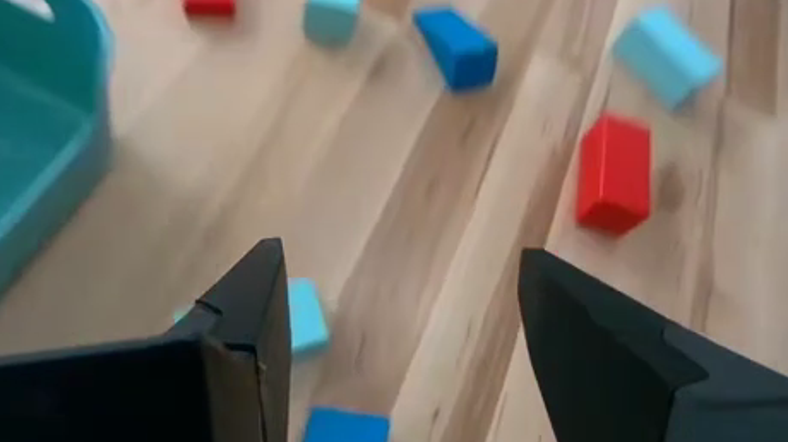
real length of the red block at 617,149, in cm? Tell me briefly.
I'd say 6.7 cm.
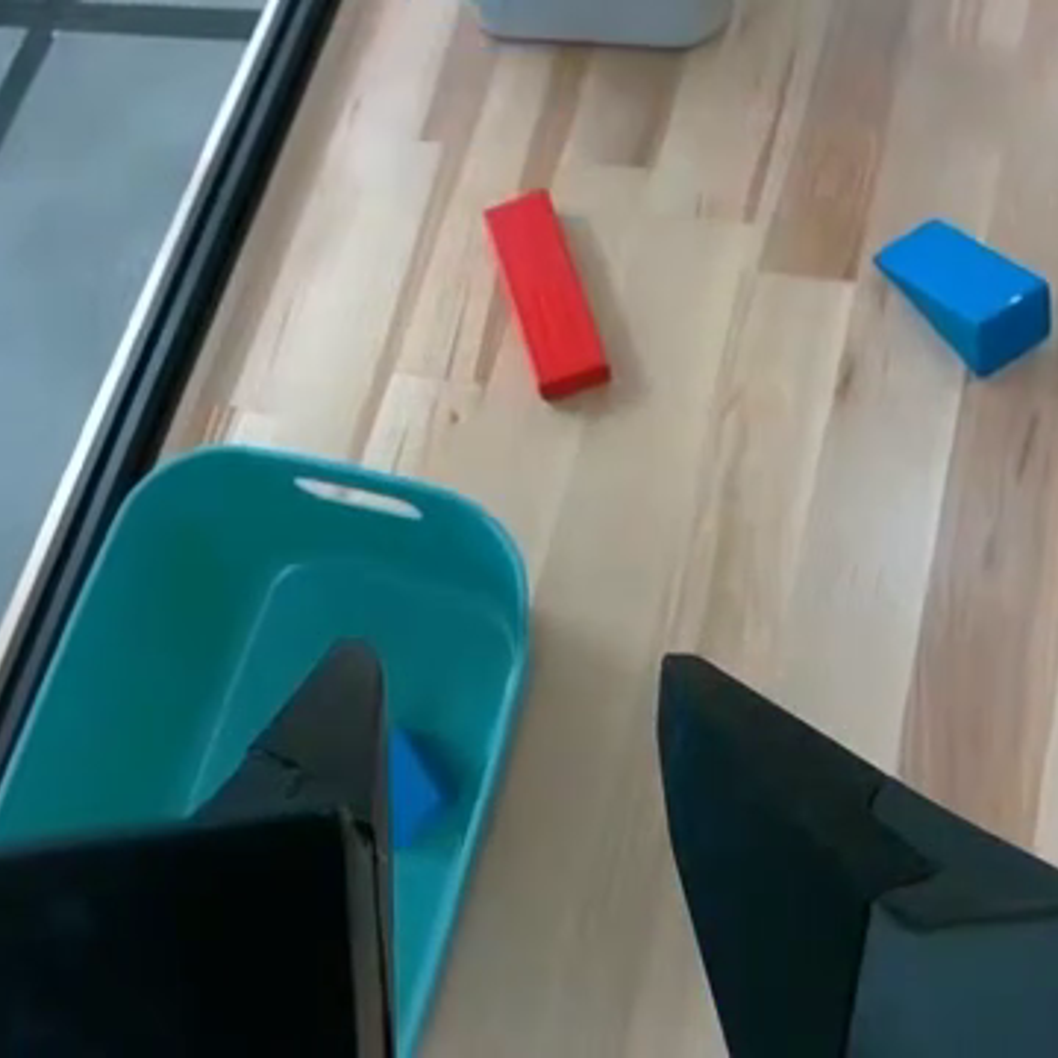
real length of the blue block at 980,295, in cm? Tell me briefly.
I'd say 6.4 cm.
